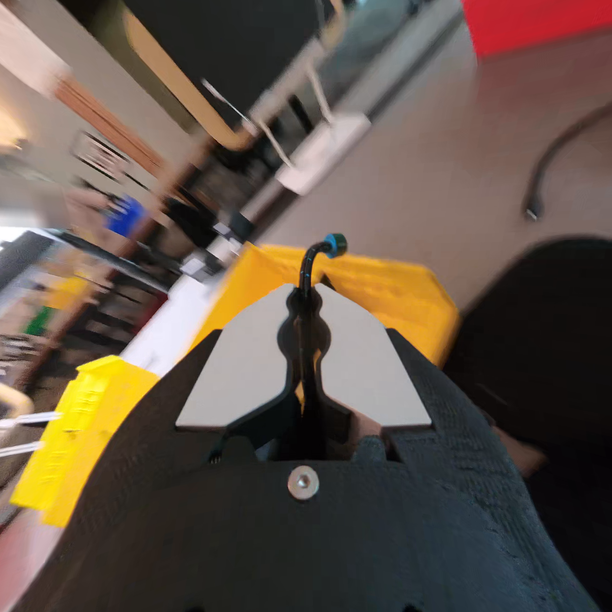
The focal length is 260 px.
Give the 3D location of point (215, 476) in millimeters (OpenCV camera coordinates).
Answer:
(-18, 33, 50)

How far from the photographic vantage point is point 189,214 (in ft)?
6.59

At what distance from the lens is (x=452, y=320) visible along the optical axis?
0.787 feet

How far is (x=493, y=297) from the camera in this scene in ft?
0.82

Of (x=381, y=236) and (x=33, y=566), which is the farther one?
(x=33, y=566)

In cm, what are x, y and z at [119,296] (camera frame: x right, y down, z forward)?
(-178.7, -9.0, 245.8)

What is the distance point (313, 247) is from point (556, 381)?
0.21 meters

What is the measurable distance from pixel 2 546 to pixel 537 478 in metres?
1.18

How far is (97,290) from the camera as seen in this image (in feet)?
5.63

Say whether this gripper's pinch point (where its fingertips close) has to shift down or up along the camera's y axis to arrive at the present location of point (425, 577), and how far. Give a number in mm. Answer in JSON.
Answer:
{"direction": "down", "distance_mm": 51}

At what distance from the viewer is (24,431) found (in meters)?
2.77

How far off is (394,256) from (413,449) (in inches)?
13.33

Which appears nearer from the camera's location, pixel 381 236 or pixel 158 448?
pixel 158 448

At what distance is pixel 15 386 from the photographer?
170.6cm

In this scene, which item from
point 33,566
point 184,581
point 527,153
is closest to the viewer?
point 184,581

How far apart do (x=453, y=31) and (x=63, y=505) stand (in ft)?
3.84

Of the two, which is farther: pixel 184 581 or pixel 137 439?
pixel 137 439

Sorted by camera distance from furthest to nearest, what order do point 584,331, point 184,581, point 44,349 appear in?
point 44,349 > point 584,331 > point 184,581

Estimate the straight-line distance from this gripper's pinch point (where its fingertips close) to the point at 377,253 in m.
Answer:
0.27

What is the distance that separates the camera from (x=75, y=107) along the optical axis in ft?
6.21

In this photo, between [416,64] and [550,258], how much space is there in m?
0.59

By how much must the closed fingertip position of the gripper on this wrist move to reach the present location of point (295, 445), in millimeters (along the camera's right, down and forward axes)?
(-8, 125, 69)

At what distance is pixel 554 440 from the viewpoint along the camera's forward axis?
18.3 centimetres

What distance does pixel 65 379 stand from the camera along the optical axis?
245.7cm

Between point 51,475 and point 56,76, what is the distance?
2.58m

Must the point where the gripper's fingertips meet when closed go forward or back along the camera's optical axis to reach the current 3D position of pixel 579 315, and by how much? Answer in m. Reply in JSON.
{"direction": "forward", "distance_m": 0.063}

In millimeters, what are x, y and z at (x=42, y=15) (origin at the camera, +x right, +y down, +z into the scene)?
(-4324, -4764, 4214)
